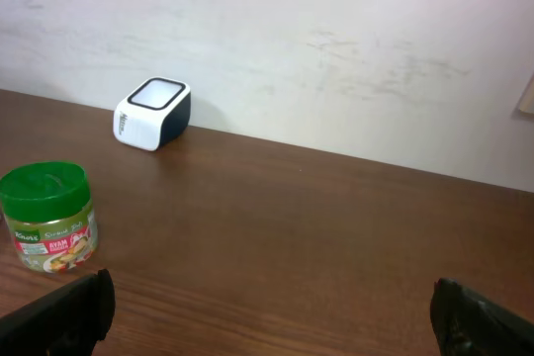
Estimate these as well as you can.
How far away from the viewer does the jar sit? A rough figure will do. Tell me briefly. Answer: Looking through the camera, the jar is about 0.27 m away.
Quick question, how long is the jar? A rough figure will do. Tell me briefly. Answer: The longest visible dimension of the jar is 0.10 m.
